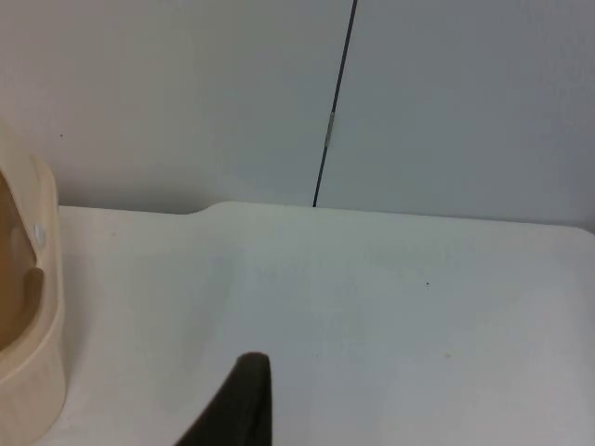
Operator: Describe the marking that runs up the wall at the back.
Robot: A thin dark line runs up the wall at a slight slant.
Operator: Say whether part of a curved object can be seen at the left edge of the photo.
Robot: Yes, it can.
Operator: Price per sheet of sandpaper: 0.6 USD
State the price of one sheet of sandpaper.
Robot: 0.6 USD
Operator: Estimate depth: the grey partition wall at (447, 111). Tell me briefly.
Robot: I'd estimate 60.6 cm.
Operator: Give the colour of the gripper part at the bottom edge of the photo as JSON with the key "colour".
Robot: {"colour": "black"}
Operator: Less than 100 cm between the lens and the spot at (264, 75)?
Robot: Yes
